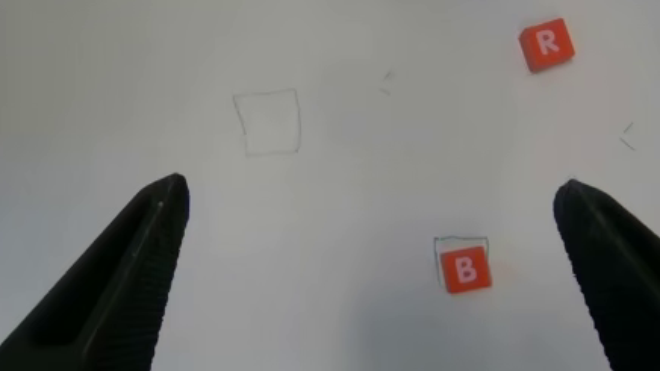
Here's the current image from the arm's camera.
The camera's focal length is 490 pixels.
The actual distance between pixel (542, 138) and pixel (633, 46) is close to 9.8 centimeters.
By my estimate, pixel (542, 138) is 36.7 centimeters from the camera.
Pixel (579, 362) lies at roughly 34.7 centimeters from the camera.
In this image, the depth of pixel (221, 3) is roughly 39.3 centimeters.
The distance between the lens and pixel (633, 46) is 37.1 centimeters.
